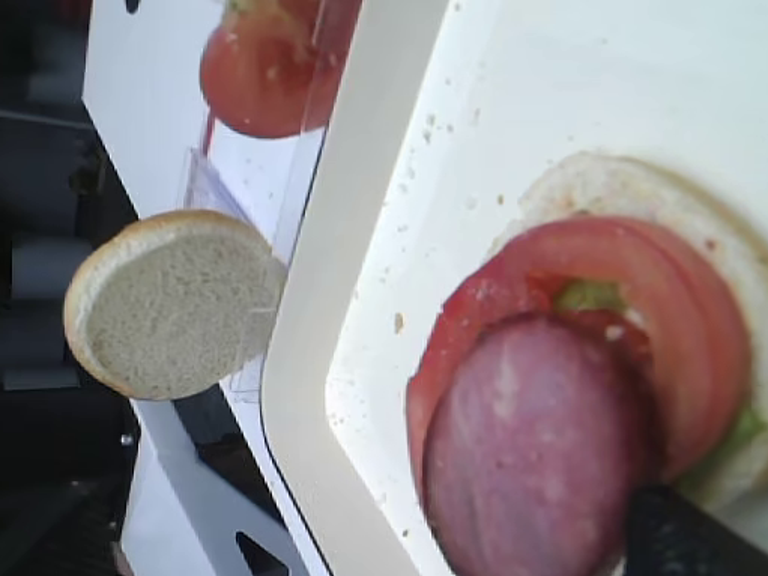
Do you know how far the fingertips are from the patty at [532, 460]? 0.033 m
